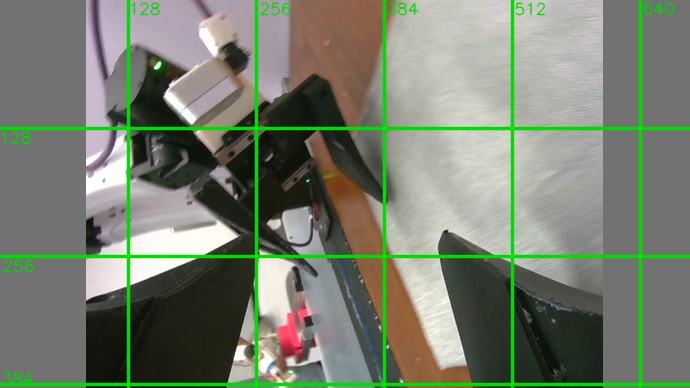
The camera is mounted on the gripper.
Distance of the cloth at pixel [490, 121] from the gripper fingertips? 11 centimeters.
